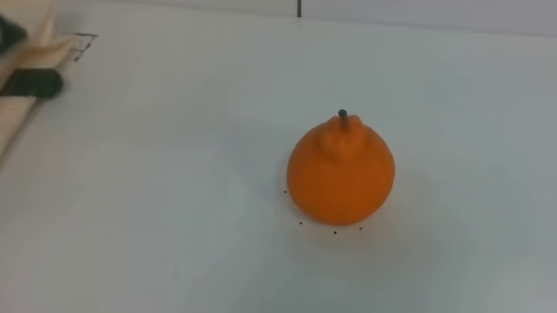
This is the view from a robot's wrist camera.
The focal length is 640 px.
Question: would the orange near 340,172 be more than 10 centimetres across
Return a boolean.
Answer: False

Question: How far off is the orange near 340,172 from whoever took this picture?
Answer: 0.456 metres

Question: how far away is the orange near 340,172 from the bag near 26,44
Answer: 0.359 metres

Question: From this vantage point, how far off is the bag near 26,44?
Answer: 0.612 metres

